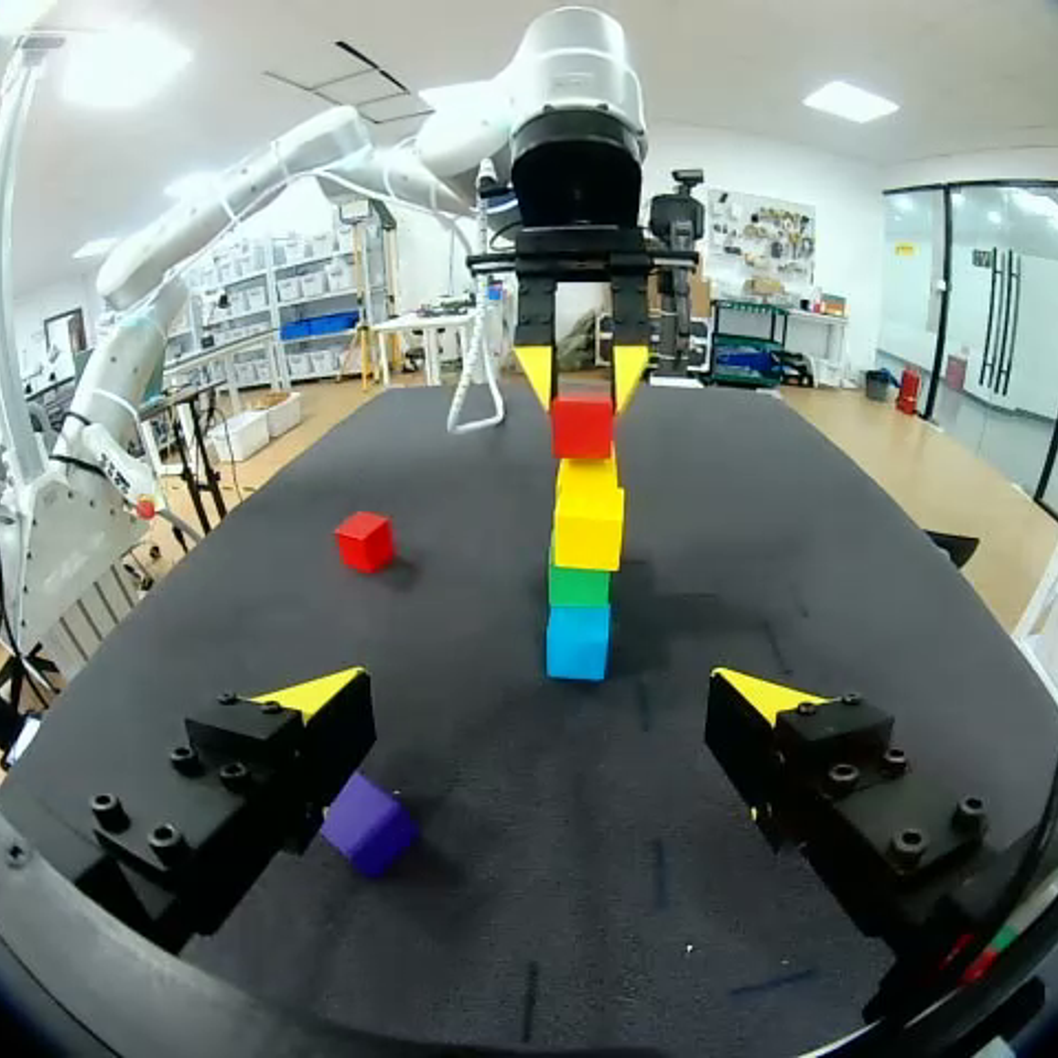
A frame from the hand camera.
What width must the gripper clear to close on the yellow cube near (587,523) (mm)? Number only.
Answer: 30
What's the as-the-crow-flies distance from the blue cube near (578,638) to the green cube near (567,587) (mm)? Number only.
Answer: 26
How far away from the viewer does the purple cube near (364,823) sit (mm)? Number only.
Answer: 128
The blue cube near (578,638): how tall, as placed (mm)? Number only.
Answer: 31
